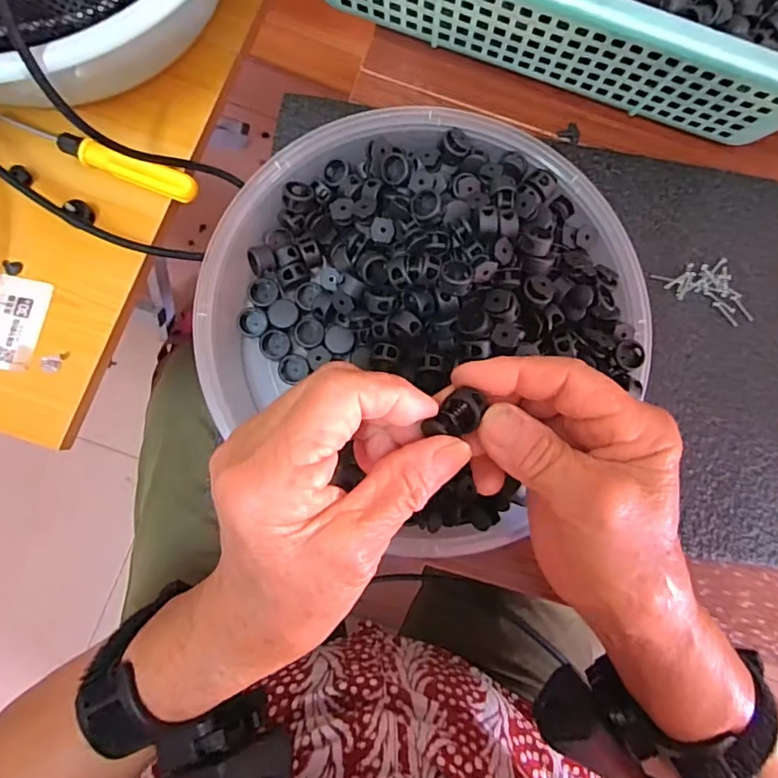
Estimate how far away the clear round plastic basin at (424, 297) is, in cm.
29.2
